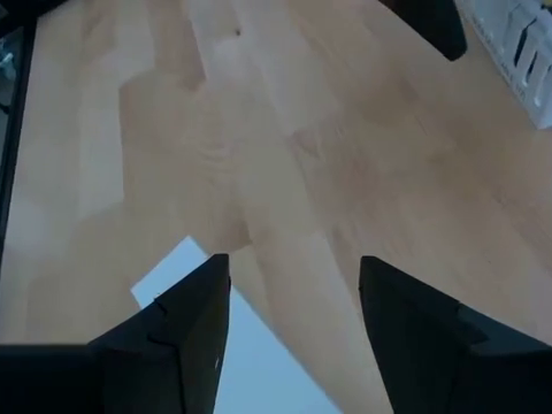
| pixel <81, 45> z-depth | 40.0 centimetres. |
| pixel <39, 309> z distance from camera | 25.0 centimetres. |
| pixel <491, 178> / pixel <39, 309> distance | 29.8 centimetres. |
| d(pixel <81, 45>, pixel <499, 144>) | 41.5 centimetres. |
| 3D dist pixel <431, 240> to pixel <390, 100> | 9.9 centimetres. |
| greater camera distance (pixel <92, 204>, pixel <499, 144>) | Pixel <92, 204>. |
